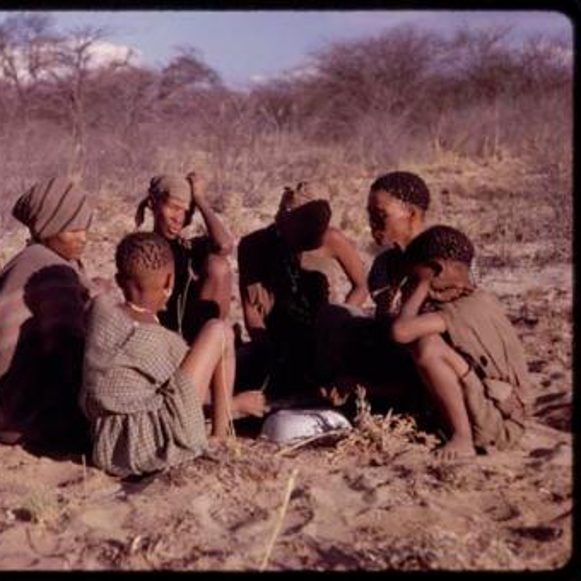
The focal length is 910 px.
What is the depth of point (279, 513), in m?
2.691
